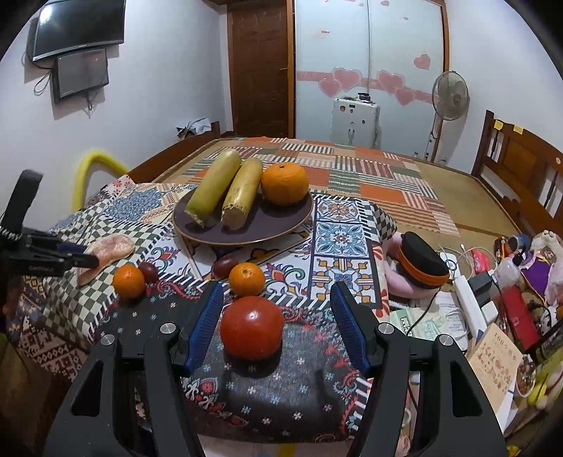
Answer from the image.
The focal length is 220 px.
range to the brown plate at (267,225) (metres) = 0.27
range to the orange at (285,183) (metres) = 0.27
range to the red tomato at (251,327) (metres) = 0.13
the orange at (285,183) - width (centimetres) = 6
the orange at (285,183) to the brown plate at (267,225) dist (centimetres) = 6
